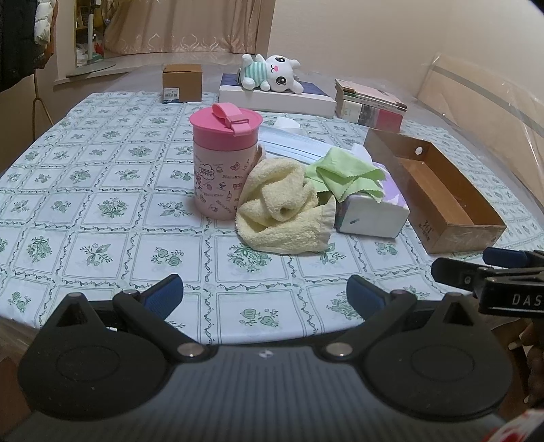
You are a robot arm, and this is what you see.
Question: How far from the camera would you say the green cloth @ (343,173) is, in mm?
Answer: 335 millimetres

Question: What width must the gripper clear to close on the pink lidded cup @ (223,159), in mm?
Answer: 89 millimetres

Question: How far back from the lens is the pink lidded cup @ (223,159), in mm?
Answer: 294 millimetres

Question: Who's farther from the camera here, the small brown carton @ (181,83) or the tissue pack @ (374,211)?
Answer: The small brown carton

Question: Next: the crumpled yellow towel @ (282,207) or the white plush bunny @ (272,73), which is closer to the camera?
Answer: The crumpled yellow towel

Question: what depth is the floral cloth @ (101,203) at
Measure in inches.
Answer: 13.0 inches

